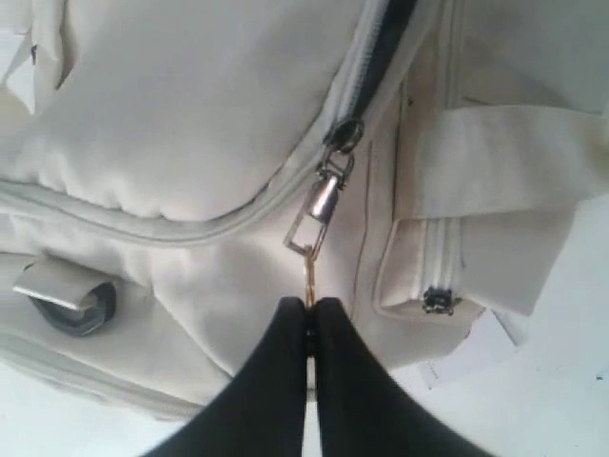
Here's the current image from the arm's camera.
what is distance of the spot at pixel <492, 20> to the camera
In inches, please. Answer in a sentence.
Looking through the camera, the spot at pixel <492, 20> is about 9.5 in away.
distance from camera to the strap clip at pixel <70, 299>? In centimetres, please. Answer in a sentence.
Relative to the camera, the strap clip at pixel <70, 299> sits at a depth of 19.0 cm.
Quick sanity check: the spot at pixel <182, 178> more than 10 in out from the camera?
no
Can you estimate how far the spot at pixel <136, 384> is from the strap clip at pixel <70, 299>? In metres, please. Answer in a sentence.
Measured in 3D, the distance from the strap clip at pixel <70, 299> to the spot at pixel <136, 384> is 0.043 m.
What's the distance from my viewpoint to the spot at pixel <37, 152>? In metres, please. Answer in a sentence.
Measured from the camera, the spot at pixel <37, 152> is 0.201 m away.
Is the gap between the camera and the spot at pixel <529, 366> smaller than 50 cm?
yes
